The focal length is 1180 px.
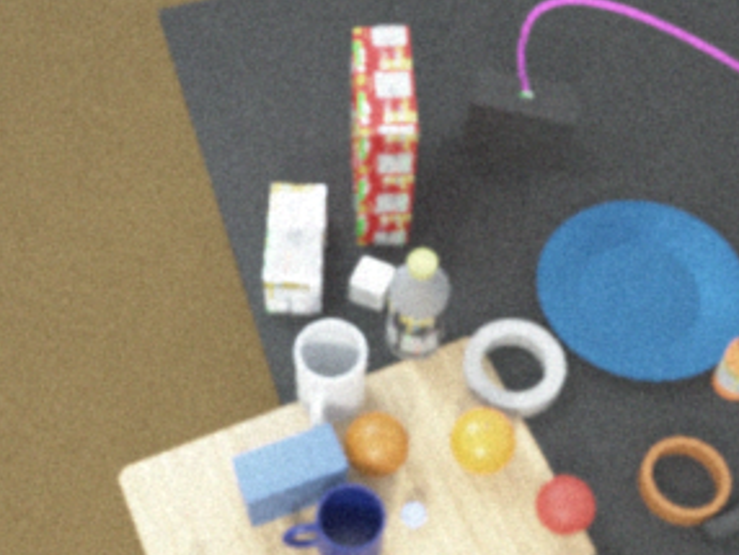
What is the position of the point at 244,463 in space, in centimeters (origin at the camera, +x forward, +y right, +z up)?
(121.1, -13.0, -19.3)

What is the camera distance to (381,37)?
1.344 m

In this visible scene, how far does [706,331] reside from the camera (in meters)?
1.386

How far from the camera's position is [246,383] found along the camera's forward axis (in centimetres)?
202.0

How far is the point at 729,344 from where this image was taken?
136.6cm

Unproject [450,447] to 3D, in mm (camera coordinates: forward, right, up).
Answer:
(1270, 87, -184)

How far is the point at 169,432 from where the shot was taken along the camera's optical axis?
1.967 m

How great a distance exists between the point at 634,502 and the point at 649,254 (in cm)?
32.3

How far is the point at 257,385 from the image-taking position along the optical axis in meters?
2.017

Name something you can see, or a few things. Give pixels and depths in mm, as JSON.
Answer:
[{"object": "ball", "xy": [375, 445], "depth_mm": 1234}, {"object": "block", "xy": [288, 473], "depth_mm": 1206}]

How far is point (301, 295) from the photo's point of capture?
4.471ft

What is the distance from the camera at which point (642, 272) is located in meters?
1.435
